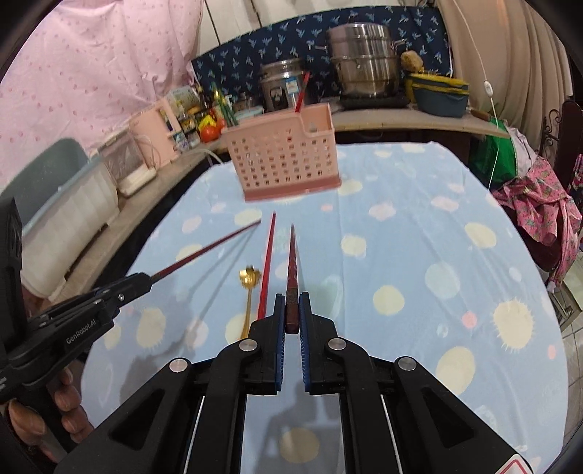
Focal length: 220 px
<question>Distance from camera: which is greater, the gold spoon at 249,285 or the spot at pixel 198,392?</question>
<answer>gold spoon at 249,285</answer>
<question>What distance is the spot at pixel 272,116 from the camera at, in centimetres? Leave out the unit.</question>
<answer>35.8</answer>
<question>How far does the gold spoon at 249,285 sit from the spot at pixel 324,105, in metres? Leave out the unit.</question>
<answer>0.321</answer>
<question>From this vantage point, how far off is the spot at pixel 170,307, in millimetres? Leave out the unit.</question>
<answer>273</answer>
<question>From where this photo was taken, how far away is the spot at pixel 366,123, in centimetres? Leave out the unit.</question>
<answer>58.8</answer>
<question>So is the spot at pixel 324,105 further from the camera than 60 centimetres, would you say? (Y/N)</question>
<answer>N</answer>
